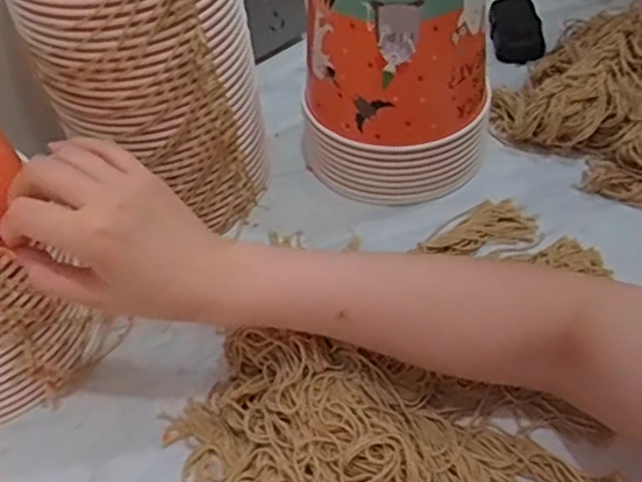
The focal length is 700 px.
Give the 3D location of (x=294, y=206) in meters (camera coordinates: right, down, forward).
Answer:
(-0.023, -0.030, 0.621)

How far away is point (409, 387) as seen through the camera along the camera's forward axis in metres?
0.47

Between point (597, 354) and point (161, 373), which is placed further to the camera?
point (161, 373)

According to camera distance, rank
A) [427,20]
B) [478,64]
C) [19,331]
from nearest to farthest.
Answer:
[19,331] → [427,20] → [478,64]

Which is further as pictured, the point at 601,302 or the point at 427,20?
the point at 427,20

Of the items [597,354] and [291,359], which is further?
[291,359]

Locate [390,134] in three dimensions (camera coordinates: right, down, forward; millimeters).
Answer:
(56, -86, 563)

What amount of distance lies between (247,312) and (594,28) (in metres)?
0.47

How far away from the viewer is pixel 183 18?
46.9cm

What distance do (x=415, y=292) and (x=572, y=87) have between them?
320mm

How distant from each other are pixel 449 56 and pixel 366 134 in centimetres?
9.0

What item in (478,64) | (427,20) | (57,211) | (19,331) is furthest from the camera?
(478,64)

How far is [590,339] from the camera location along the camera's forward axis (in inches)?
15.29

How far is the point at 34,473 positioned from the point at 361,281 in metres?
0.26

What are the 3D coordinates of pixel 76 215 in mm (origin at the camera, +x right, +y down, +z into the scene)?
(-134, -14, 386)

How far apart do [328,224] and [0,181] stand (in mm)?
266

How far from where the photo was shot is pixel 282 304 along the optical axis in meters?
0.42

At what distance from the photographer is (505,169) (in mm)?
631

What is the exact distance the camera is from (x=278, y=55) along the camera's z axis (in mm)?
759

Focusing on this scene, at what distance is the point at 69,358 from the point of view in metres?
0.50

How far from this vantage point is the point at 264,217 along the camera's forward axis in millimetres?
615

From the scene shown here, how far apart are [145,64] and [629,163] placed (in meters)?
0.40

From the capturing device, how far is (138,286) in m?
0.41
